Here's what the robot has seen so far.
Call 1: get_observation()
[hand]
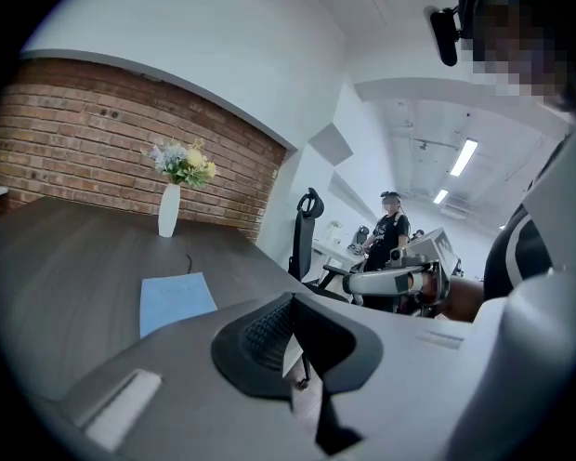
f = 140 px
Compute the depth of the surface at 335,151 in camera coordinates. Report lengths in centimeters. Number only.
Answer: 97.3
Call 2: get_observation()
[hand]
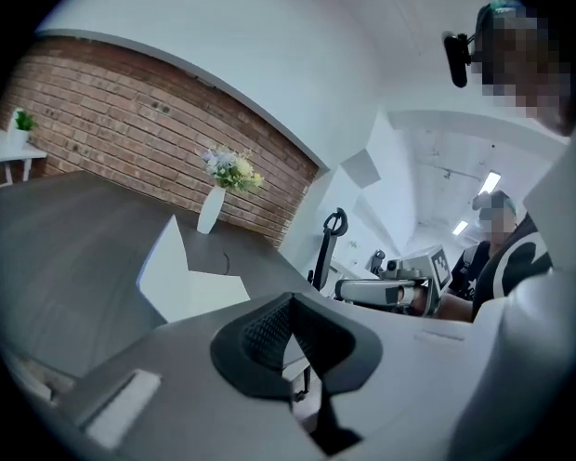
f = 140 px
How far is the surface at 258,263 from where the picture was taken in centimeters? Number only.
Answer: 55.7
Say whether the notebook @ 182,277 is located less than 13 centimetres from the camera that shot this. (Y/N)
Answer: N
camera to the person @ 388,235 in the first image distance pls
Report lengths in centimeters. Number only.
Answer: 123.5
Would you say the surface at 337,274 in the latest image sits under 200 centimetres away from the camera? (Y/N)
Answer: Y
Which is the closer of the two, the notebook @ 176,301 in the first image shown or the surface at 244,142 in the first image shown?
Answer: notebook @ 176,301 in the first image shown
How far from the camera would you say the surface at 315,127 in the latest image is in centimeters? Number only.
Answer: 77.4
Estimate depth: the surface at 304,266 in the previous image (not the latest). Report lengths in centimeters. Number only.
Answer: 87.0
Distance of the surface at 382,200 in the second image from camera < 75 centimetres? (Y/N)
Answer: N
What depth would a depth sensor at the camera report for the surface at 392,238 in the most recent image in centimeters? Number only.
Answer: 243.7
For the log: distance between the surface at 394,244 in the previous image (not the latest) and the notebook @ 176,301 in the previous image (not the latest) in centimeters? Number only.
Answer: 160.2
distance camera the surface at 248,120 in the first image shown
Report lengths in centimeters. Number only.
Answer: 67.7
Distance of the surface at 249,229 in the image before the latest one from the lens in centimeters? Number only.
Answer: 103.2
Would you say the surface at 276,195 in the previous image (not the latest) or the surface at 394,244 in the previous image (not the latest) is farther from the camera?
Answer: surface at 394,244 in the previous image (not the latest)
